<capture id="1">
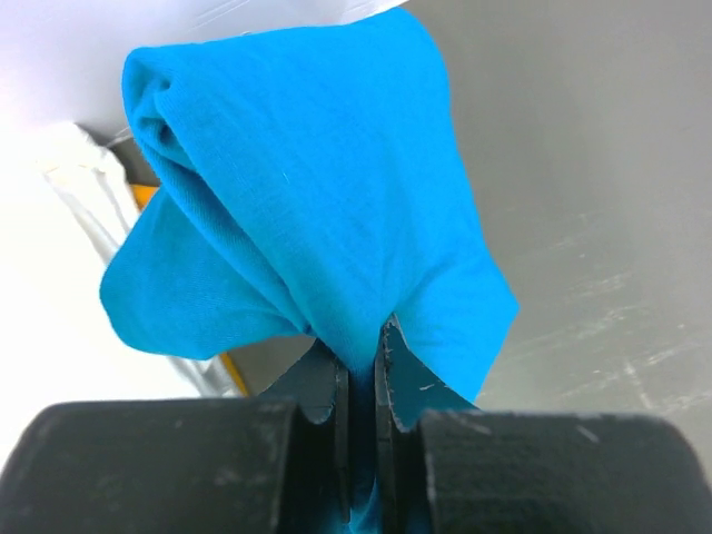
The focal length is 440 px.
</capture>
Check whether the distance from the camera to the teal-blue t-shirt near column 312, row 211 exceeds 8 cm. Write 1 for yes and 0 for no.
1
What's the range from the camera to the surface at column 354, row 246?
Approximately 11.5 cm.
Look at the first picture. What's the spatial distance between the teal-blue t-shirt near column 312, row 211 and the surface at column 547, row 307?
I'd say 20.8 cm.
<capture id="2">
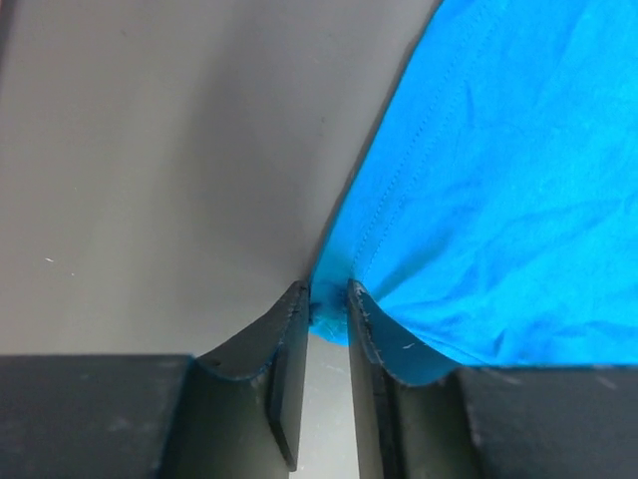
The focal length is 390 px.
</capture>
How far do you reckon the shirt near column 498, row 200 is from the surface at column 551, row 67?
About 4.7 cm.
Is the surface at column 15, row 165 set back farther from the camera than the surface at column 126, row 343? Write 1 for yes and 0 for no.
0
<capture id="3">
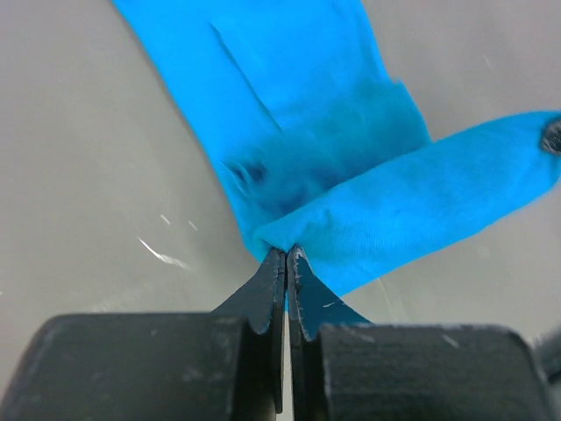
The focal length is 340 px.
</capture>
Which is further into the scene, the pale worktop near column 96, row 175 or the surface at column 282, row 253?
Looks like the pale worktop near column 96, row 175.
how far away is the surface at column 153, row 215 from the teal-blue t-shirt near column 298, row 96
It's about 14.2 cm.
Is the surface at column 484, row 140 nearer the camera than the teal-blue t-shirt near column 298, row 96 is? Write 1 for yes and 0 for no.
1
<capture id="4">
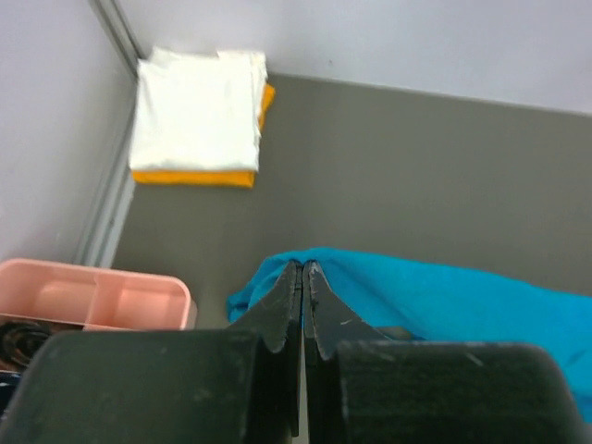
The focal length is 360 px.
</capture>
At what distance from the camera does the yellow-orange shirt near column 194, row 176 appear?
The depth is 53.9 cm.
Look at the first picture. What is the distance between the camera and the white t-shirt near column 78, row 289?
23.2 cm from the camera.
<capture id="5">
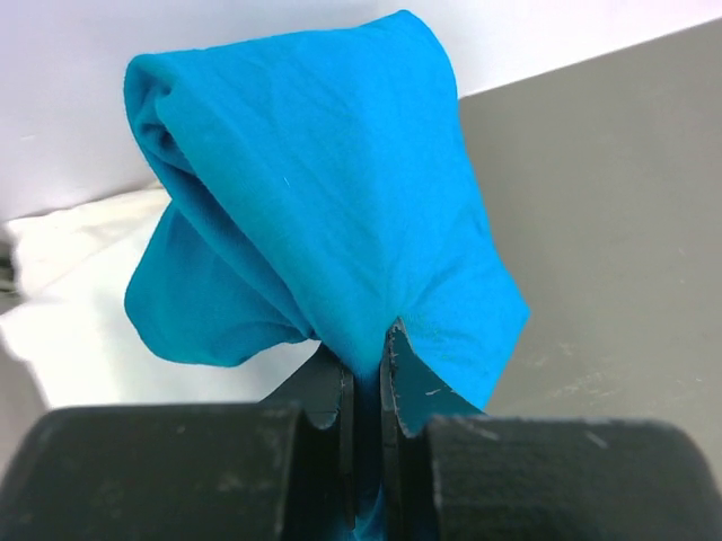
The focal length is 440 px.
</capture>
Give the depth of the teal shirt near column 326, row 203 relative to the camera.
It's roughly 11.2 cm from the lens.
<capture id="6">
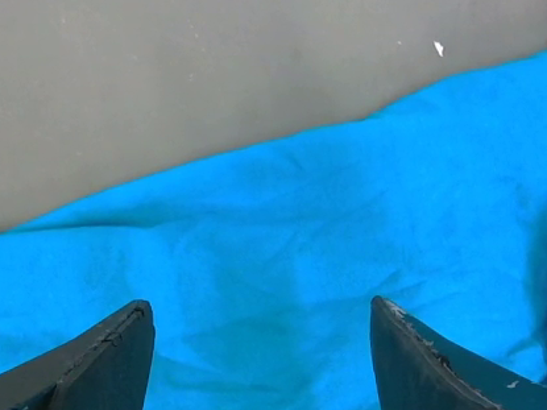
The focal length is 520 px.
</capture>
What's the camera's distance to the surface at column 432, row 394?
9.2 cm.
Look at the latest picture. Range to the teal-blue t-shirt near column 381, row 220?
20.3 cm from the camera.
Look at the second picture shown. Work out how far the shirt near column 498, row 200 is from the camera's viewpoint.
About 14.2 cm from the camera.
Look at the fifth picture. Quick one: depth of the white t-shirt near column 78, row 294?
24.7 cm from the camera.
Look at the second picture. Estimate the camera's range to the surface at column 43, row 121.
Somewhere near 12.0 cm.
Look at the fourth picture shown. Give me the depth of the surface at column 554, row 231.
55.7 cm, roughly.
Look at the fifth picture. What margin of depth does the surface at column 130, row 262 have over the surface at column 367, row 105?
Looks like 12.6 cm.
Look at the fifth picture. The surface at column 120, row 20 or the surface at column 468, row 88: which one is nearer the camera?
Should be the surface at column 120, row 20.
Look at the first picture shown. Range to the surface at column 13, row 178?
About 23.8 cm from the camera.
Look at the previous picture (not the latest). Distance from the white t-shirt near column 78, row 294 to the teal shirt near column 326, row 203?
Somewhere around 20.6 cm.
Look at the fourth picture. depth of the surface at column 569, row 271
The surface at column 569, row 271 sits about 53.6 cm away.
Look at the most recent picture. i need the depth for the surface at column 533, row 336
I'd say 20.0 cm.
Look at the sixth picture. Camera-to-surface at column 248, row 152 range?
20.6 cm.
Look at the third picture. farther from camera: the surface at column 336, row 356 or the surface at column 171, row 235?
Looks like the surface at column 171, row 235.
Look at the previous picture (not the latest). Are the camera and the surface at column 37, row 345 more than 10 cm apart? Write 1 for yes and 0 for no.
1
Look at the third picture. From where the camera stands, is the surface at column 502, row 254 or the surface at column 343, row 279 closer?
The surface at column 343, row 279 is the nearer one.
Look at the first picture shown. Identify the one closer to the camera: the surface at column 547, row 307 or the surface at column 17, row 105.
The surface at column 17, row 105 is nearer.
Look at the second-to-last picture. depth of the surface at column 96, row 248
It's roughly 26.2 cm from the lens.
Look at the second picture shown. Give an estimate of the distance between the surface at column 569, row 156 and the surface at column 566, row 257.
approx 4.1 cm
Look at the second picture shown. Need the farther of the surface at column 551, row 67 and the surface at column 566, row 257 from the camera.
The surface at column 566, row 257 lies farther out.
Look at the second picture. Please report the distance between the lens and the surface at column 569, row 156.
The depth is 14.1 cm.
